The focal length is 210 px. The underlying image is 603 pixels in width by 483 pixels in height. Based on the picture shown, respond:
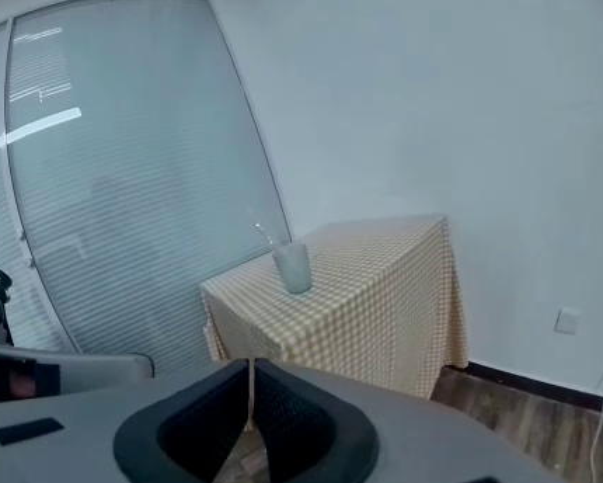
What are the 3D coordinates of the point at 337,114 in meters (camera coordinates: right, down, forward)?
(0.169, -0.537, 0.856)

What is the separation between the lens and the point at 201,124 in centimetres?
78.1

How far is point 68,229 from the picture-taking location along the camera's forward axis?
1.499 ft

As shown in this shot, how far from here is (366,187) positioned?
0.94 m

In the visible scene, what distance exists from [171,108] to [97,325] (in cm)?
92.0

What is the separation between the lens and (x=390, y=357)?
0.51 m

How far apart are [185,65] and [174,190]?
24.36 inches

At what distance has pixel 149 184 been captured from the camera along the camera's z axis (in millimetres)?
653

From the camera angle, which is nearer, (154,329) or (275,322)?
(275,322)

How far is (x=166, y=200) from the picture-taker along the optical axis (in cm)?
69.5

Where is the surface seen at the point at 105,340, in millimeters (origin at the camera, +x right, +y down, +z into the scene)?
(-707, 371, 524)

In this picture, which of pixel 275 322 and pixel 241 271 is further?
pixel 241 271

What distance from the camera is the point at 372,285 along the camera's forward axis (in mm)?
441

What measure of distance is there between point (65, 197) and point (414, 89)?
4.161ft

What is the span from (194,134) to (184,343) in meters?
0.89

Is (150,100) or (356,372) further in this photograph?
(150,100)

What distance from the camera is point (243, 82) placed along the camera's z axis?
3.027ft

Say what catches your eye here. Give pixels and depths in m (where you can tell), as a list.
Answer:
- tan checked cloth [389,292]: 0.483 m
- socket [568,319]
